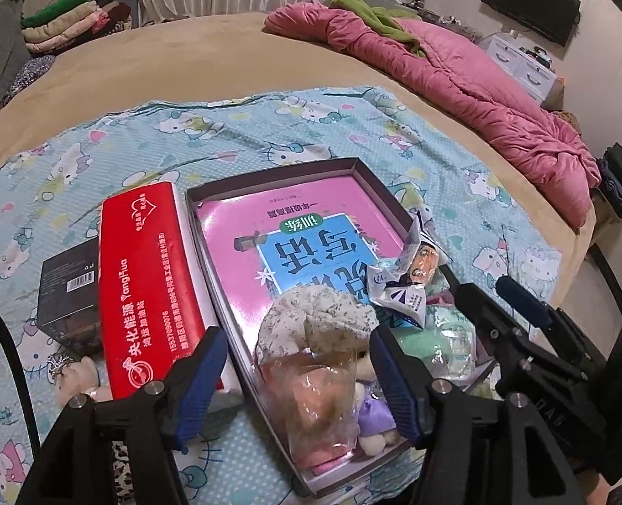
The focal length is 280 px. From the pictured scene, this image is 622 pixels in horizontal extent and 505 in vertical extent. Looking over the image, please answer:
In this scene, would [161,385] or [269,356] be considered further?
[269,356]

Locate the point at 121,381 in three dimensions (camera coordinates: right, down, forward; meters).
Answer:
(-0.105, 0.072, 0.118)

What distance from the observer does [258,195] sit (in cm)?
31.1

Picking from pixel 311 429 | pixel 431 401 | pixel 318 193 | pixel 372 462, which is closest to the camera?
pixel 431 401

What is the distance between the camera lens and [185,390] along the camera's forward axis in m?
0.076

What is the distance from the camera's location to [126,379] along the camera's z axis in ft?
0.390

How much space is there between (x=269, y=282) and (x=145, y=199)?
0.437 ft

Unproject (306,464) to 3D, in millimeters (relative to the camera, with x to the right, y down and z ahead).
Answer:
(-2, 148, 155)

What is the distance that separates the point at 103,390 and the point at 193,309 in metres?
0.126

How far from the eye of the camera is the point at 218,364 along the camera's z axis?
0.107 m

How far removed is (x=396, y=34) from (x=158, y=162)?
911mm

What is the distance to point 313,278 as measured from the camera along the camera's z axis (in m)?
0.268

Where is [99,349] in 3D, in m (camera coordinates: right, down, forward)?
(-0.191, 0.087, 0.189)

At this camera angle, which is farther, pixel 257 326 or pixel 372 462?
pixel 257 326

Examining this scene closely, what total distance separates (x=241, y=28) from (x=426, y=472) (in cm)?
133.0

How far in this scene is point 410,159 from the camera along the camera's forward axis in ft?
1.418

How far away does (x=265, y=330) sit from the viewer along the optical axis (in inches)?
7.55

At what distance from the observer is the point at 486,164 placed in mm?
462

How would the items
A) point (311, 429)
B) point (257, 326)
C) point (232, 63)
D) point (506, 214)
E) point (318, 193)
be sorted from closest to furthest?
point (311, 429) < point (257, 326) < point (318, 193) < point (506, 214) < point (232, 63)

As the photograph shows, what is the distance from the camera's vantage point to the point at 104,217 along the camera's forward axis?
178mm

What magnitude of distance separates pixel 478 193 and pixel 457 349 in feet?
1.008

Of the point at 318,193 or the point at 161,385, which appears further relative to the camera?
the point at 318,193

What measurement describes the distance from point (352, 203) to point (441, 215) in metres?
0.137
